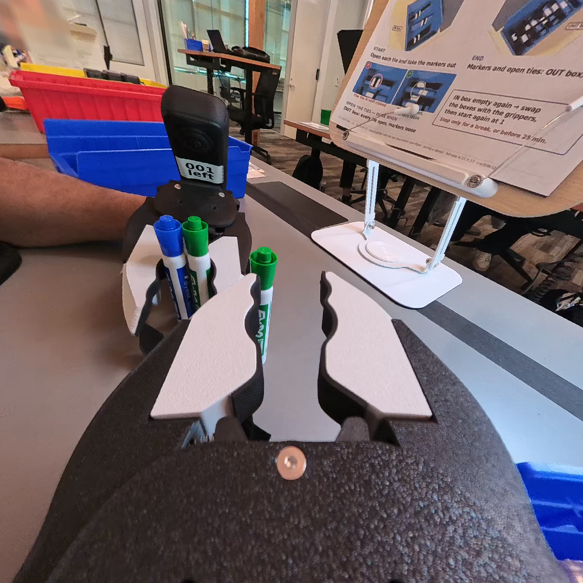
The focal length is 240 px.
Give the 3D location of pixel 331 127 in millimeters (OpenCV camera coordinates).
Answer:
(63, -260, 388)

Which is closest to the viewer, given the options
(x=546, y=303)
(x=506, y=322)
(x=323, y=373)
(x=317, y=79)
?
(x=323, y=373)

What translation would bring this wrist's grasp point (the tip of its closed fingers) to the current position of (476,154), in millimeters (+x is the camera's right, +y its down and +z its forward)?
(184, -128, 99)

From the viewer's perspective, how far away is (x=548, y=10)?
20.8 cm

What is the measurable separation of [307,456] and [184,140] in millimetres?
217

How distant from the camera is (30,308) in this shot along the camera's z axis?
0.802ft

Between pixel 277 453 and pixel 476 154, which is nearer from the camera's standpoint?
pixel 277 453

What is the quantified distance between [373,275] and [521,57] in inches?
9.96

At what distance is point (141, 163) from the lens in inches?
14.32

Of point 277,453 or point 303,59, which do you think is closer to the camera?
point 277,453

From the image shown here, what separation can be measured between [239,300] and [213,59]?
12.603 ft

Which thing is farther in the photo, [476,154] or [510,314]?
[510,314]

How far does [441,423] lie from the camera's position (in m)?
0.060

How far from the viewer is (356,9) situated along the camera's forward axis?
3.923m

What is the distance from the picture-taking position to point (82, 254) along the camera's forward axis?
319 mm

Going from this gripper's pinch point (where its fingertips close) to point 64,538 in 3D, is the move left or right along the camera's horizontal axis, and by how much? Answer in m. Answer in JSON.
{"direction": "left", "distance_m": 0.040}

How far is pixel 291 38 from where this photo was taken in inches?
182.45

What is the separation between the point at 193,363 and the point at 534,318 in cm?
46.3

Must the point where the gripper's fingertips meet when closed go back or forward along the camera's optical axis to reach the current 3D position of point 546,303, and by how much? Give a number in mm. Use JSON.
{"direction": "forward", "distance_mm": 1253}

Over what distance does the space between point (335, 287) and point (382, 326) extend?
0.096 ft

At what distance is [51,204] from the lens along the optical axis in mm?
281

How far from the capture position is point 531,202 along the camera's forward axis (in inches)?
8.62

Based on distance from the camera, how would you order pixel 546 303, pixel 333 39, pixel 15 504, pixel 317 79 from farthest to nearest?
pixel 317 79 > pixel 333 39 > pixel 546 303 > pixel 15 504

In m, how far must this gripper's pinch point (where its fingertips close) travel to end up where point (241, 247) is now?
0.097

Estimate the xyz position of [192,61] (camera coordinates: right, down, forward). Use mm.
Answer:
(-1222, -2834, 3014)

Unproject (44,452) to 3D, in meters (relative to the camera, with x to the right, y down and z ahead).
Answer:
(-0.163, 0.106, 0.161)

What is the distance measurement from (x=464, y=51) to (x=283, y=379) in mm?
377
